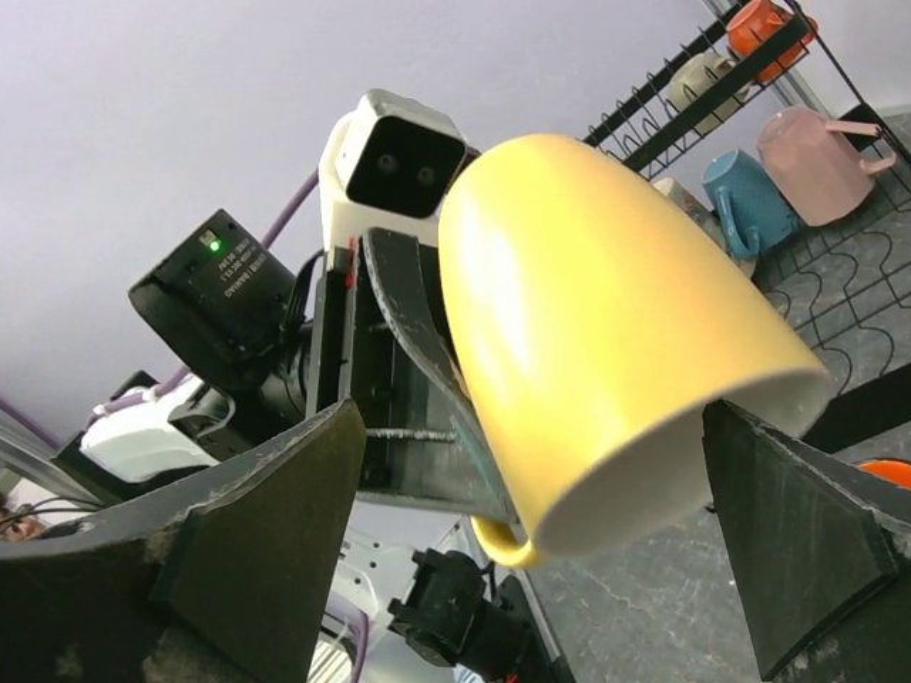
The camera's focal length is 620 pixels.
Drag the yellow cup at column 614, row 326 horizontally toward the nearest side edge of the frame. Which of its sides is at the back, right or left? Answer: Left.
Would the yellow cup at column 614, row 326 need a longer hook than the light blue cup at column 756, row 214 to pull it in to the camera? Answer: No.
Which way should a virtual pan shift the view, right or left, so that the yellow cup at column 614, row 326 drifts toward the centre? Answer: Right.
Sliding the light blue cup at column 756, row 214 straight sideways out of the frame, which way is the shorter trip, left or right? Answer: Right.
